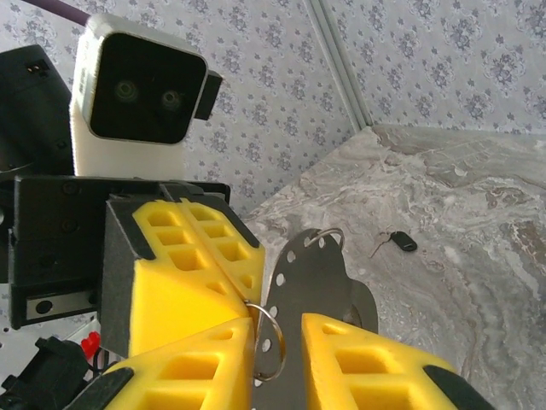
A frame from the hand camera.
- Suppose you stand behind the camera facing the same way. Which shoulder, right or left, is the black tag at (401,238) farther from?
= left
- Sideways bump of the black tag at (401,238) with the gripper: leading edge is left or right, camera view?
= right
